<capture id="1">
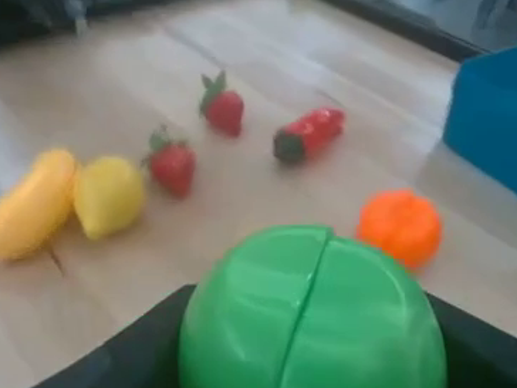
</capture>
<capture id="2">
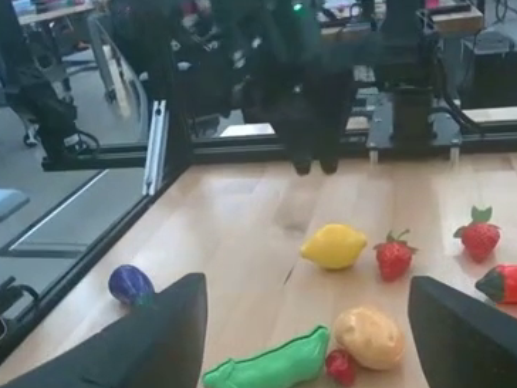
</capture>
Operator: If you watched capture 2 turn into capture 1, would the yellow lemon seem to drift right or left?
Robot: left
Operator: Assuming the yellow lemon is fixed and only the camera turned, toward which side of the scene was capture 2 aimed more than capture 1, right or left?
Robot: left
